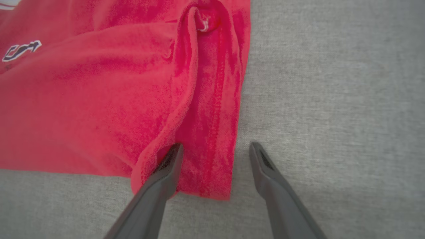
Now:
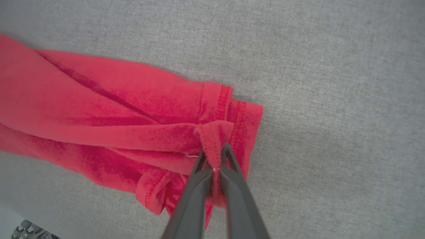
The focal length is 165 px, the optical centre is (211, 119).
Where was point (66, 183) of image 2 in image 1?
out of view
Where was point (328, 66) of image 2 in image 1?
[356, 98]
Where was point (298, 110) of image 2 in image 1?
[334, 160]
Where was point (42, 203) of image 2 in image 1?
out of view
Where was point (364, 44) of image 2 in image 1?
[392, 64]
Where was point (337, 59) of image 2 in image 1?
[365, 87]
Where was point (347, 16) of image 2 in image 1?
[360, 37]
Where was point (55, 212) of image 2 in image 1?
out of view
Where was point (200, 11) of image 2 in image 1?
hidden
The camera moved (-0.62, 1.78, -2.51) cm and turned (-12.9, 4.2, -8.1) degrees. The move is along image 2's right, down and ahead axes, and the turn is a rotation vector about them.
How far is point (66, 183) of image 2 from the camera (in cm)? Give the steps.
In image 1: out of view, so can't triangulate
Estimated depth ≈ 16.4 cm
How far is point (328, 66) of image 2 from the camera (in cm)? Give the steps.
In image 1: (356, 98)
Lens distortion: too large to triangulate
Estimated depth ≈ 12.7 cm
